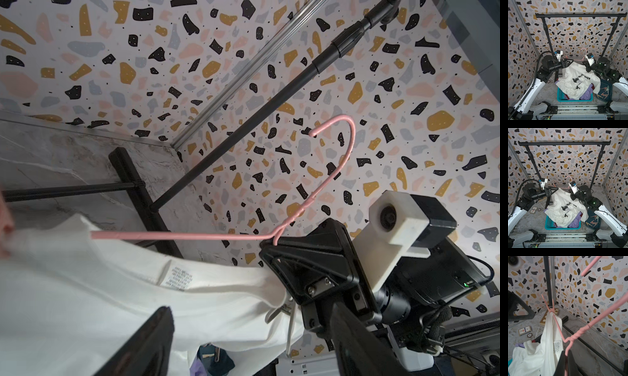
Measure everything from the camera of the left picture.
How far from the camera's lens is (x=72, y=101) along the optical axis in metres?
0.532

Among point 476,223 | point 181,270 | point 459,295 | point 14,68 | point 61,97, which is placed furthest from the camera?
point 476,223

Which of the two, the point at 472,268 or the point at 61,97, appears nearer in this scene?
the point at 472,268

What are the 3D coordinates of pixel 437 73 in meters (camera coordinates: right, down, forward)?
(0.556, -0.317, 0.628)

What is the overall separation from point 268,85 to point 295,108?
131 millimetres

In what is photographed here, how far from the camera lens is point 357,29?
0.390 meters

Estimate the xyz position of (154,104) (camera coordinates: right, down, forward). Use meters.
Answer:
(-0.310, -0.251, 0.694)

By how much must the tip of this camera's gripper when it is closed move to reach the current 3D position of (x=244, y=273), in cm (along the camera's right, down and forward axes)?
(-0.7, 3.0, 12.4)

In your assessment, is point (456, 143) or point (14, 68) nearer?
point (14, 68)

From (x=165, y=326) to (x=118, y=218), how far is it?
530mm

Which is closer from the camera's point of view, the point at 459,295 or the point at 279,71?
the point at 459,295

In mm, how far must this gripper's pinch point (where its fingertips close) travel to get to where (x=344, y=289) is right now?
133

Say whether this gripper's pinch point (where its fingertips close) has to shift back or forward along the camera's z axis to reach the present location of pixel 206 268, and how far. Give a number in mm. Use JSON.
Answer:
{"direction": "forward", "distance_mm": 103}

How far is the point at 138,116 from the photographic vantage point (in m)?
0.696

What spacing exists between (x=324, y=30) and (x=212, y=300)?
829 mm

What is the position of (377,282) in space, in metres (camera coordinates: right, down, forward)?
(0.115, 0.081, 0.186)

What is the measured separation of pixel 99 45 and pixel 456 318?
1144 millimetres

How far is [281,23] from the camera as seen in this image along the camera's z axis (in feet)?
2.411

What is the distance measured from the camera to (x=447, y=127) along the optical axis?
62.0 cm

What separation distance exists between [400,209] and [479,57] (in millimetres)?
773

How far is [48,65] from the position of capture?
0.443 m

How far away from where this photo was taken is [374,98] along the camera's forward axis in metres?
0.680

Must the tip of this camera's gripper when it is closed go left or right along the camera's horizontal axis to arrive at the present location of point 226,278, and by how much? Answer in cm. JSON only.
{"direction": "left", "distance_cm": 2.5}

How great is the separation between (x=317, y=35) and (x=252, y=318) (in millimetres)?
815

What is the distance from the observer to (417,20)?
2.100ft

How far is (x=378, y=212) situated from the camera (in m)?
0.178

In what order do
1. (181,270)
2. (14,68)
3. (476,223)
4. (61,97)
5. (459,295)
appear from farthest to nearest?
(476,223)
(61,97)
(14,68)
(459,295)
(181,270)
